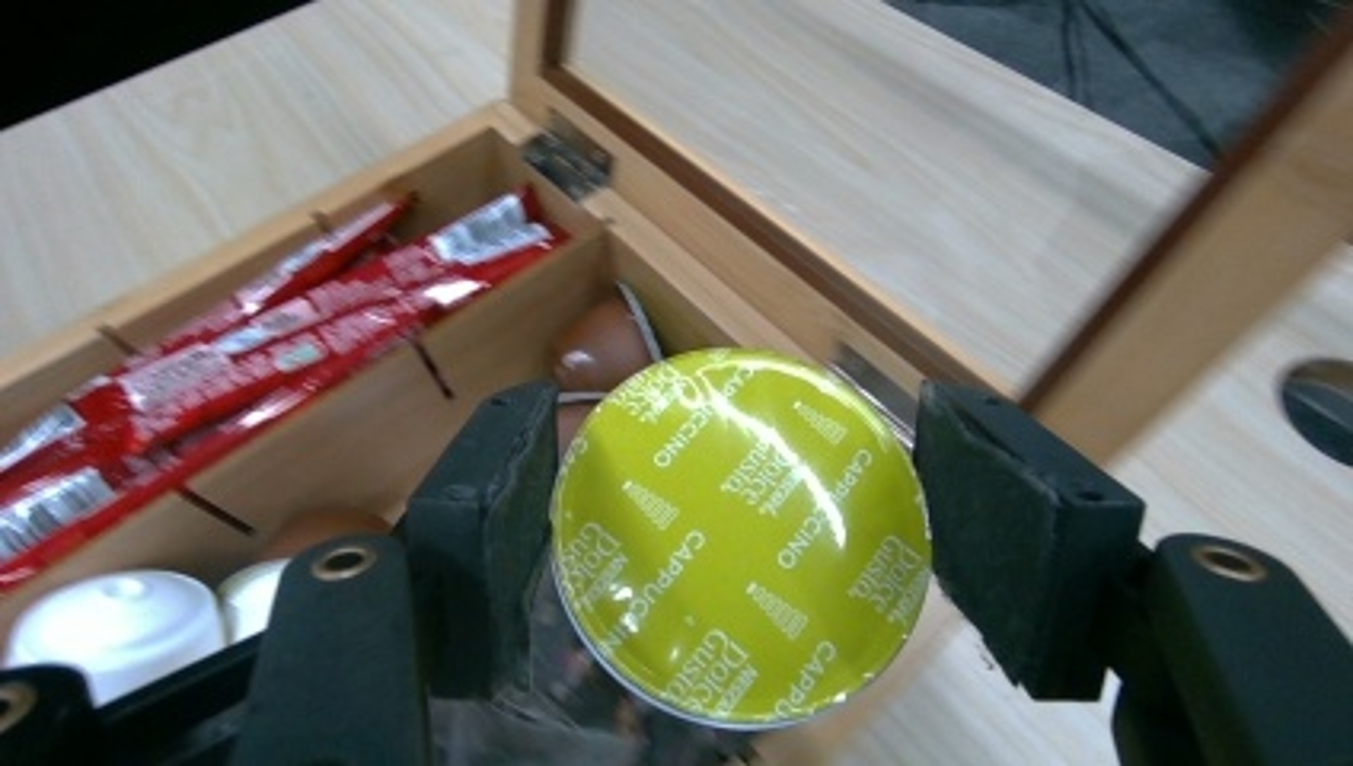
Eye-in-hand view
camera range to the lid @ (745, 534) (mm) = 79
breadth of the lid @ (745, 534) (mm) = 43
